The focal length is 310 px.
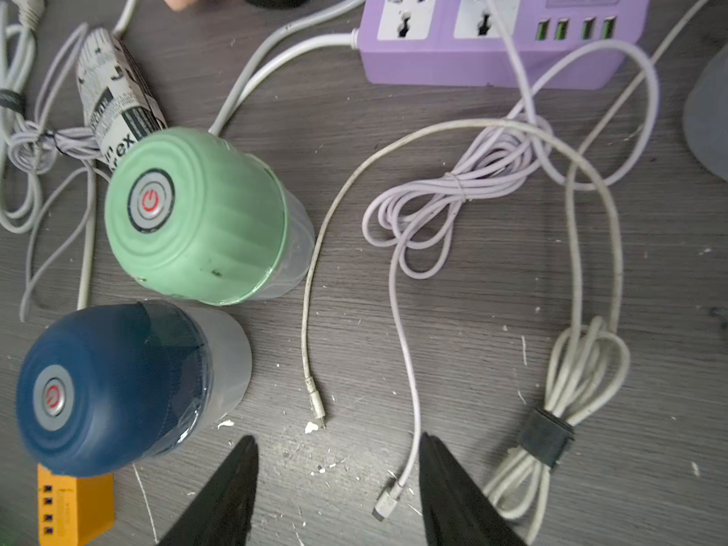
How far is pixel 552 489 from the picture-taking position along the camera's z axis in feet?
0.600

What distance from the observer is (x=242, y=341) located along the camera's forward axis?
9.05 inches

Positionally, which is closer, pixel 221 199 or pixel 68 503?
pixel 221 199

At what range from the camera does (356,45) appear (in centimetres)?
23.1

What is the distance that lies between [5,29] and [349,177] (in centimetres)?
49.2

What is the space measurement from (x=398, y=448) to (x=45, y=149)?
1.371 ft

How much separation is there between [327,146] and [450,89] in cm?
9.6

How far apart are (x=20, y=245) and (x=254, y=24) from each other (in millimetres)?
354

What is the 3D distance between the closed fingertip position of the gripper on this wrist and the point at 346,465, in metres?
0.143

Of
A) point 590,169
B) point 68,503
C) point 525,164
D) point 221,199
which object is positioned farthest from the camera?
point 68,503

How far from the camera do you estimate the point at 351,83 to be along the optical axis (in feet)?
0.791

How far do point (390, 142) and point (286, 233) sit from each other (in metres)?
0.107

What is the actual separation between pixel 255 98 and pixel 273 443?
0.886 feet

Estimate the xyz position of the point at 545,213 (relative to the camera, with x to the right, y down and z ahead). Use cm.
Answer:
(11.1, -3.4, 19.8)

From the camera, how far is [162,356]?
0.510 feet

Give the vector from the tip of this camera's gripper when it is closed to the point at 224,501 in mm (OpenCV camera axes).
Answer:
(-28, 1, -22)

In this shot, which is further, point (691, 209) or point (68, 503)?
point (68, 503)

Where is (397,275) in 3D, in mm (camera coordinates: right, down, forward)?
(23, 2, 219)

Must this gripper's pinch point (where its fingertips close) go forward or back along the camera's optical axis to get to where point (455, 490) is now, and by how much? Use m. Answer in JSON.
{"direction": "back", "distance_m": 0.023}

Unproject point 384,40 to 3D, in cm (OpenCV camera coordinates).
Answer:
(1.2, -14.3, 20.4)

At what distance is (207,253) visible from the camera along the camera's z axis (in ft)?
0.431

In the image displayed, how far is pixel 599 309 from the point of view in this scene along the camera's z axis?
186 millimetres

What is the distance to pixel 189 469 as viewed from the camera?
0.249 metres

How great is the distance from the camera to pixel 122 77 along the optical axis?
10.17 inches

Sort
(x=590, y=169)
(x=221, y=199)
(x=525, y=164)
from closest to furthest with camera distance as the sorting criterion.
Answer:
(x=221, y=199) → (x=590, y=169) → (x=525, y=164)

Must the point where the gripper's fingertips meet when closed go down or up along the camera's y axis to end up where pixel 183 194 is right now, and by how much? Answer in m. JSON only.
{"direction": "up", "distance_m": 0.085}
